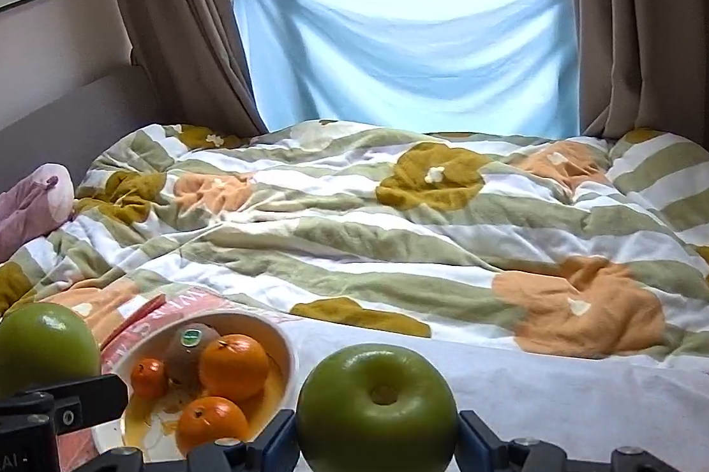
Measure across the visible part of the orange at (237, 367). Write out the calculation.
Actual size: about 6.0 cm
Edge pixels: (200, 357), (267, 375)
Size in pixels = sqrt((267 - 200)^2 + (375 - 357)^2) = 69 px
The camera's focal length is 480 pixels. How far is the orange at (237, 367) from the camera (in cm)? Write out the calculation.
Distance from the camera = focal length * actual size / size in pixels = 480 * 6.0 / 69 = 41.7 cm
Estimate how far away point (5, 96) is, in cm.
106.2
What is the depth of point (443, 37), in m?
1.337
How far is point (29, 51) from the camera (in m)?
1.093
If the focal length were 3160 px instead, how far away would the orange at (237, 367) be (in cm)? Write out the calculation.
Distance from the camera = focal length * actual size / size in pixels = 3160 * 6.0 / 69 = 274.8 cm
